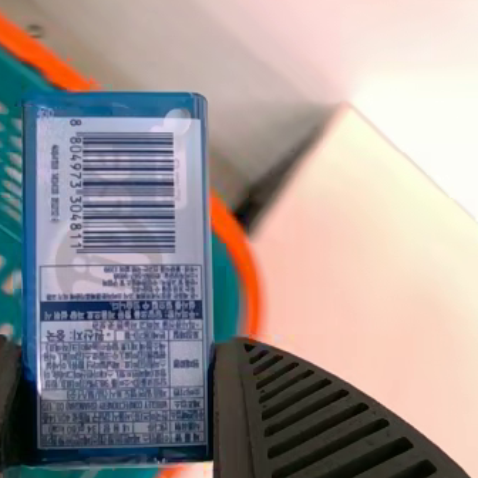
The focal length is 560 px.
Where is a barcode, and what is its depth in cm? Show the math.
Location: (127, 168)
Opposite edges: (126, 133), (126, 252)
Size in the image = 252 − 133 = 119 px
Physical size ≈ 2.5 cm
Depth = focal length × physical size ÷ size in the image = 560 × 2.5 ÷ 119 = 11.8 cm
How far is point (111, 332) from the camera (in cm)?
11.6
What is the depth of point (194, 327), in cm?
11.7
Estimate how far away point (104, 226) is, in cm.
11.6
